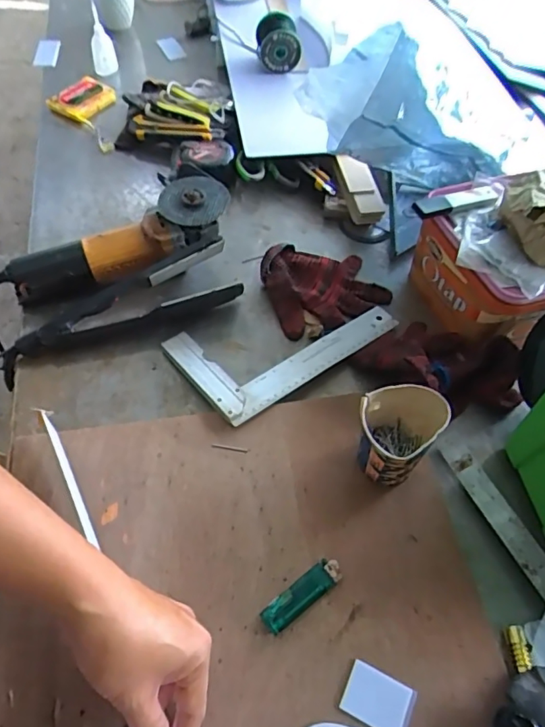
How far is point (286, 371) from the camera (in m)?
0.62
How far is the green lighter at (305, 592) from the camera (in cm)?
46.0
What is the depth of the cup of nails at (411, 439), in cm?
50.5
